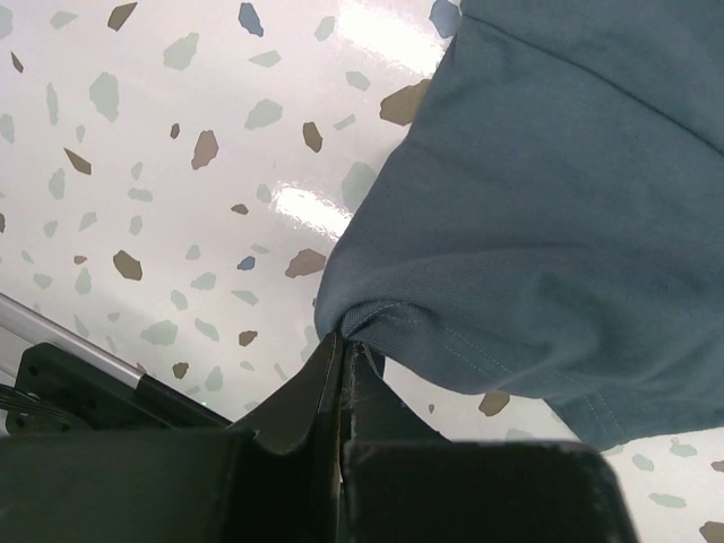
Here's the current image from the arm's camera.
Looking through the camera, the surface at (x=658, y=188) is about 183 mm away.
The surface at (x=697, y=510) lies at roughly 213 mm from the camera.
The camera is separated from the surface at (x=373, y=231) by 201 mm.
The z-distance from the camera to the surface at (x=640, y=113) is 178 mm.
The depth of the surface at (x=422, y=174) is 198 mm.
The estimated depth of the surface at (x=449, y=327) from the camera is 194 mm.
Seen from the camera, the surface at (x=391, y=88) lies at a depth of 193 mm.
